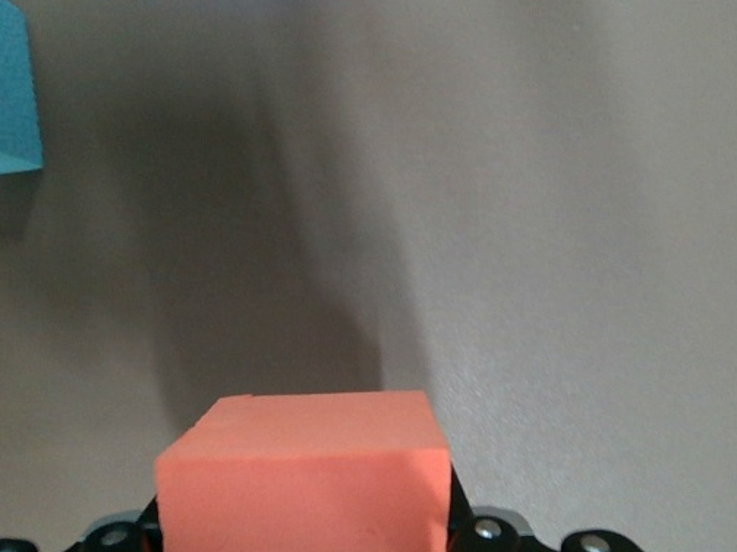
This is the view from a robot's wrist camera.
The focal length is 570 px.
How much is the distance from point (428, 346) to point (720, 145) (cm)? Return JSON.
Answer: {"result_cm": 13.5}
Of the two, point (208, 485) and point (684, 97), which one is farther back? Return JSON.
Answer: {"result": "point (684, 97)"}
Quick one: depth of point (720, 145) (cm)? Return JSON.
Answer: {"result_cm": 21.6}
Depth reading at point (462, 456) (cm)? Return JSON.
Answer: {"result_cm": 21.0}
